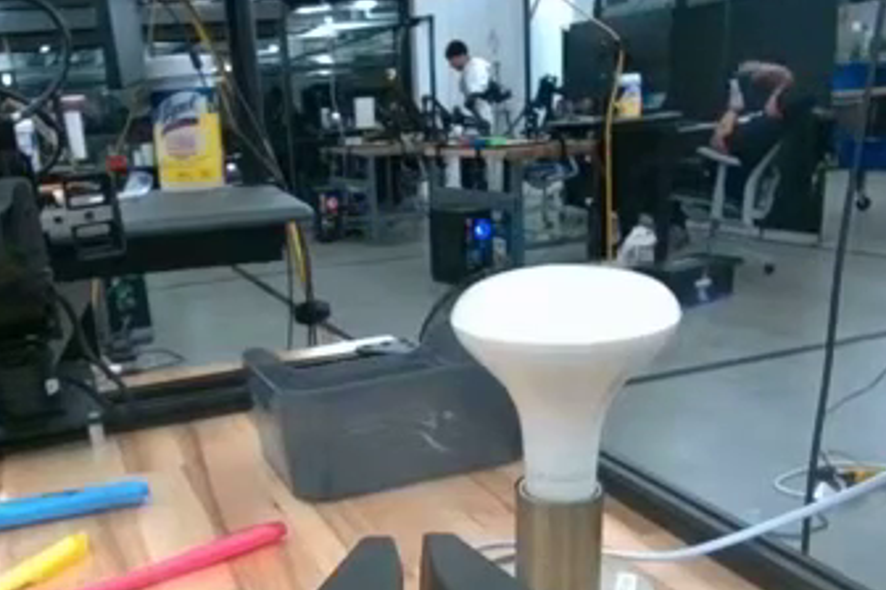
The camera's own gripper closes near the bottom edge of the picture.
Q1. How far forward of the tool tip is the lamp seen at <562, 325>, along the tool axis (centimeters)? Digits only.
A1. 23.2

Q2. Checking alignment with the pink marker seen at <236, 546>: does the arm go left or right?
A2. left

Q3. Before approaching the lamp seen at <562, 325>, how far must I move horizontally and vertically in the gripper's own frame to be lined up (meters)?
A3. right by 0.081, down by 0.026

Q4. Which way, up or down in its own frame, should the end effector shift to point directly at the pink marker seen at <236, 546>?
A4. down

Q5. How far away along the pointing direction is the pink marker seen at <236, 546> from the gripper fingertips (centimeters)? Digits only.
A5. 36.3

